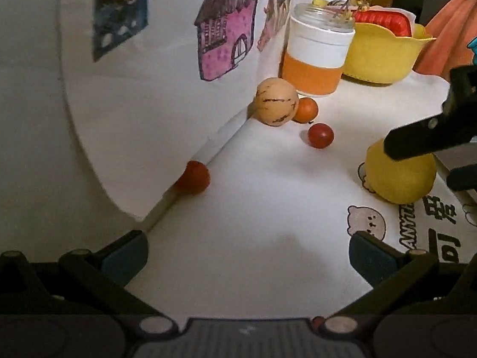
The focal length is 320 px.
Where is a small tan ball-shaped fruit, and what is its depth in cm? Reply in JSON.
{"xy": [277, 98], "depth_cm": 30.2}
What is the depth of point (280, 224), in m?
0.219
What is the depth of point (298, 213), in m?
0.230
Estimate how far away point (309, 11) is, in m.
0.363
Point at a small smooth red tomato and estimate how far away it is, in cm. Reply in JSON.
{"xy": [194, 179], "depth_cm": 22.0}
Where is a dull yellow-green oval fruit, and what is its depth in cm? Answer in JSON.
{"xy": [405, 181], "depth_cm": 22.1}
